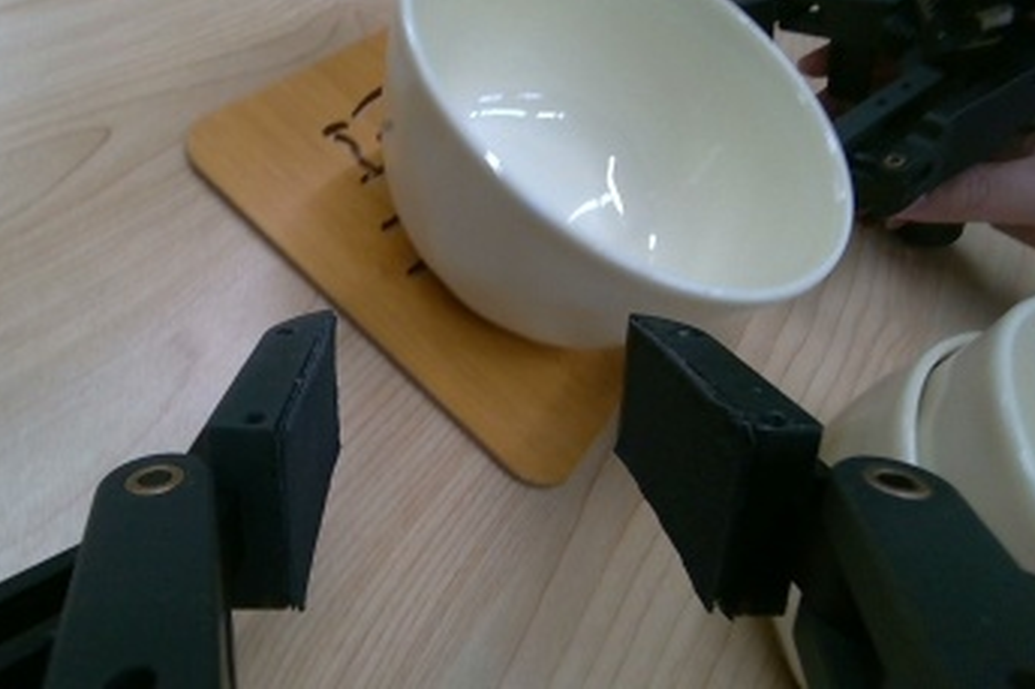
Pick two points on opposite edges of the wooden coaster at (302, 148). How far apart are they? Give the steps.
Real size ~ 14.3 cm
Edges: (278, 81), (564, 476)
Size in pixels = sqrt((564 - 278)**2 + (476 - 81)**2) = 488 px
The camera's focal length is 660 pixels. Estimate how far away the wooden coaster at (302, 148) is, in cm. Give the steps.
Depth = focal length * real size / size in pixels = 660 * 14.3 / 488 = 19.3 cm
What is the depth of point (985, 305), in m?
0.298
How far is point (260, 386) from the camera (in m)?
0.081
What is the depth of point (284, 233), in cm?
17.5
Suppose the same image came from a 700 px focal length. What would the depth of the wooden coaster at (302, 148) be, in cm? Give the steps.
Depth = focal length * real size / size in pixels = 700 * 14.3 / 488 = 20.5 cm
